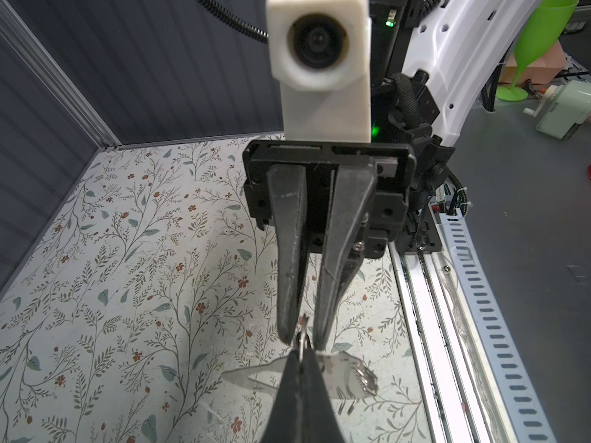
Let me know the depth of the green goblet at 536,41. A rough figure will do. Don't use digits.
twenty-one inches
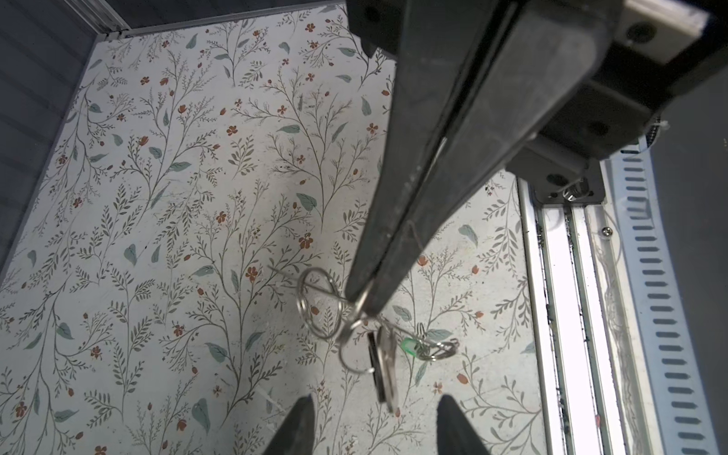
Let me know the depth of point 95,78. A rough figure will do. Don't use digits.
twenty-two inches
